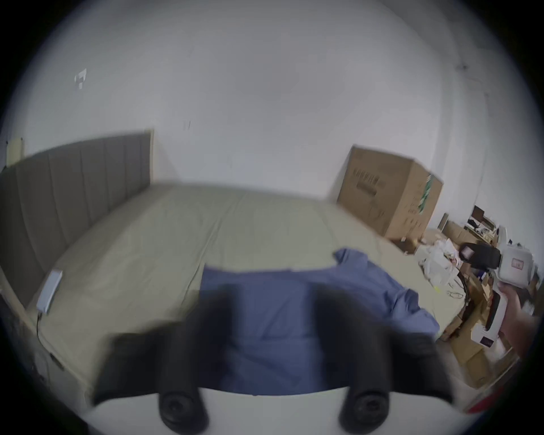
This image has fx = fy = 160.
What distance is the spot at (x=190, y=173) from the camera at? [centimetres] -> 102.6 centimetres
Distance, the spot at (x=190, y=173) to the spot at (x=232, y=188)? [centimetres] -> 35.8 centimetres
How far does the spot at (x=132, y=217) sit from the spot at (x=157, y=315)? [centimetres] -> 45.2 centimetres
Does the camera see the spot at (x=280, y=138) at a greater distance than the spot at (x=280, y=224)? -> yes
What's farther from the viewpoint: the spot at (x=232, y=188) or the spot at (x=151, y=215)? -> the spot at (x=232, y=188)
